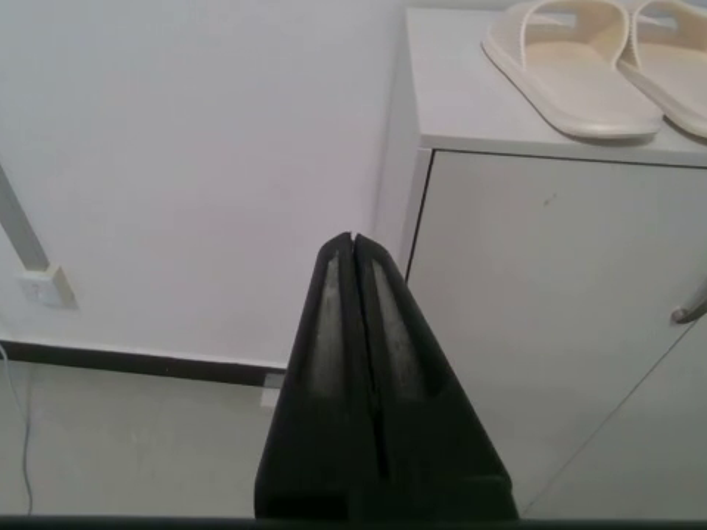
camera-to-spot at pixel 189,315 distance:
65.5 cm
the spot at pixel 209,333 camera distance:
68.3 cm
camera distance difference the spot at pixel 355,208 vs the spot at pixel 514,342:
18.7 cm
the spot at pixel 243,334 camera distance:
68.1 cm
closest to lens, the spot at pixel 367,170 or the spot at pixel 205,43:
the spot at pixel 205,43
